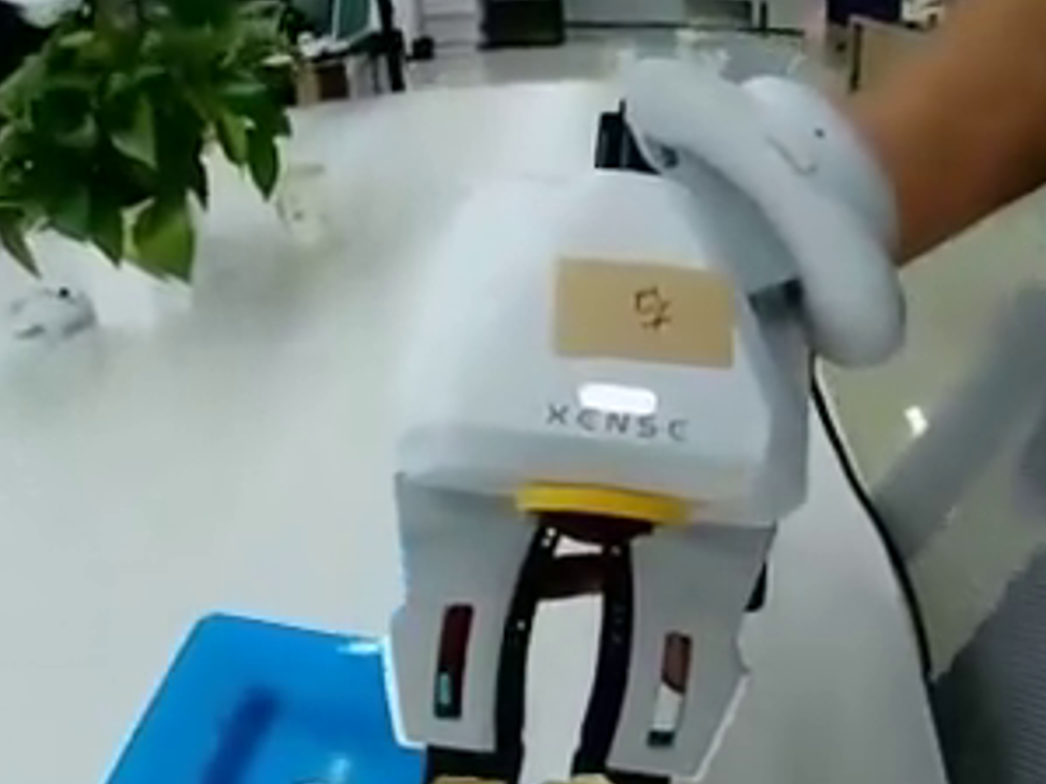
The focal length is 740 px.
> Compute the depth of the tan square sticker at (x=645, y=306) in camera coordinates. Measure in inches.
Somewhere near 4.0 inches.
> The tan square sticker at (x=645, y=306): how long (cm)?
Somewhere around 2.6 centimetres.
